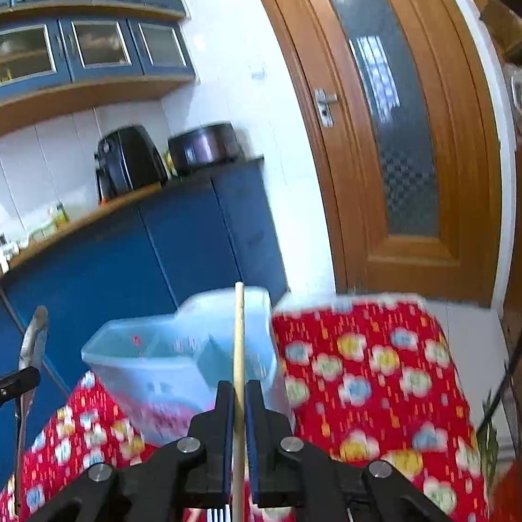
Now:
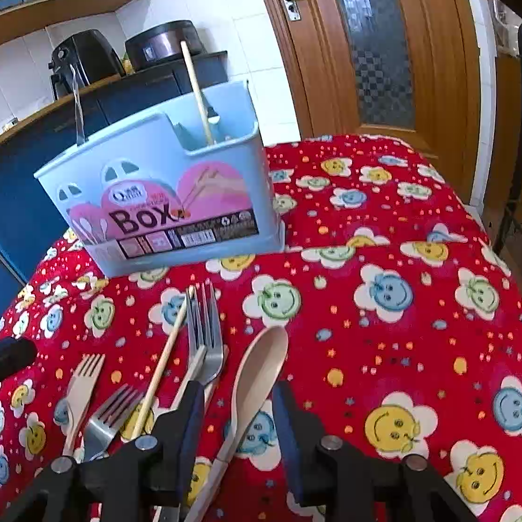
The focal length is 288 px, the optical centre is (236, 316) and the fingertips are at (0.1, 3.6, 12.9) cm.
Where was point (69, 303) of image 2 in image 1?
[110, 453]
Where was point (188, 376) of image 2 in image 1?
out of view
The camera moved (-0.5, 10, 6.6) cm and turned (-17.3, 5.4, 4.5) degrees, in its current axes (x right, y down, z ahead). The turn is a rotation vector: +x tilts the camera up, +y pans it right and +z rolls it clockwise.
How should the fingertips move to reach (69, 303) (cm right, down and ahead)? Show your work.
Match in image 1: (110, 453)
Lens distortion: too large to triangulate
Depth ≈ 25.6 cm
Right of the camera ≈ -16.8 cm
Down from the camera ≈ -1.3 cm
From the fingertips = (right, down, depth) - fingertips = (-16.8, -1.3, 25.6) - (0.1, 3.6, 12.9) = (-16.9, -4.9, 12.7) cm
Between the fingers? no
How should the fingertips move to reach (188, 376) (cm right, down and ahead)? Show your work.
Match in image 1: out of view, so can't triangulate
Depth ≈ 16.4 cm
Right of the camera = (x - centre x) * depth / focal length = (188 - 236) * 16.4 / 288 = -2.7 cm
Down from the camera = (y - centre y) * depth / focal length = (376 - 316) * 16.4 / 288 = 3.4 cm
From the fingertips = (right, down, depth) - fingertips = (-2.7, 3.4, 16.4) - (0.1, 3.6, 12.9) = (-2.8, -0.2, 3.5) cm
Between the fingers? no
